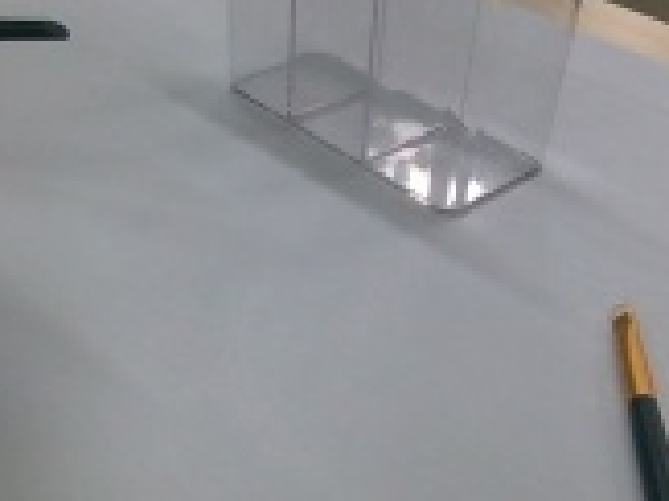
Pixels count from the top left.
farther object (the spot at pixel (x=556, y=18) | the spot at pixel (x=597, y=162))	spot at pixel (x=597, y=162)
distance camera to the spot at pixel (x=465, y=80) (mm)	273
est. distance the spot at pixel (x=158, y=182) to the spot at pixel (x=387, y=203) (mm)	81
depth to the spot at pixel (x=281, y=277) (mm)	275
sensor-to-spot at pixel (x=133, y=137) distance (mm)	338
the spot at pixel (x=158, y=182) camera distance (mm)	313
